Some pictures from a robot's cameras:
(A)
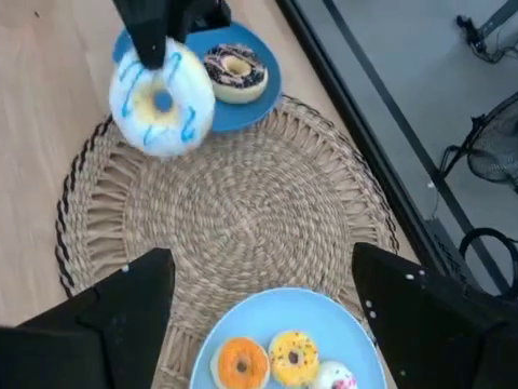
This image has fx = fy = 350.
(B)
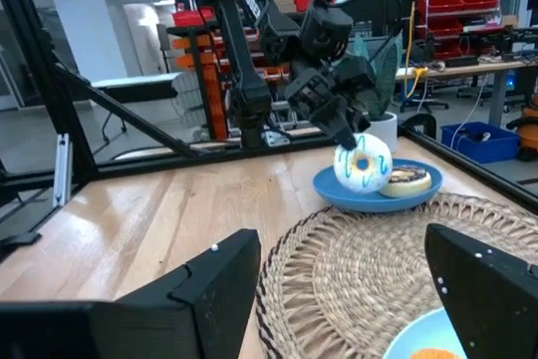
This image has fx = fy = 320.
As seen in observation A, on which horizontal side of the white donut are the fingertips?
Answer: right
